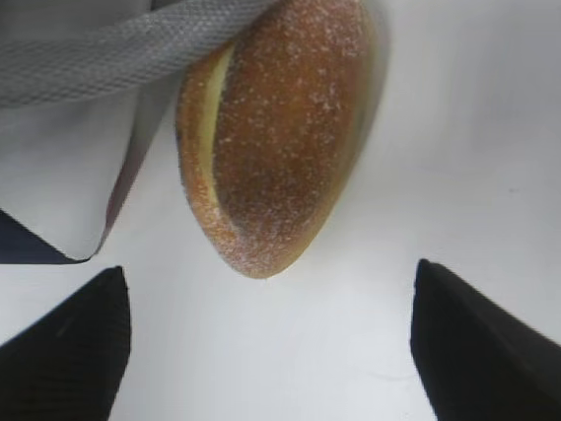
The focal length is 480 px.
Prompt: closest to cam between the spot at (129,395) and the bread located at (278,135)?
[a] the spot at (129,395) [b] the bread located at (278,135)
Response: [b]

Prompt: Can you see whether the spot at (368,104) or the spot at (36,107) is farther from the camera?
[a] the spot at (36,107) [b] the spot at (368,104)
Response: [b]

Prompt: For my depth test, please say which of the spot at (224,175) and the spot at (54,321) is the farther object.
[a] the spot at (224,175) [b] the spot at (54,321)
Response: [a]

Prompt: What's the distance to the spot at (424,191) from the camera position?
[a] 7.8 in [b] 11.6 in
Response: [a]

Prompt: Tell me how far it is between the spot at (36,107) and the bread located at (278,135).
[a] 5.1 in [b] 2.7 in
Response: [b]

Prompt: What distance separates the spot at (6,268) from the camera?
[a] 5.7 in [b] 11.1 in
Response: [b]

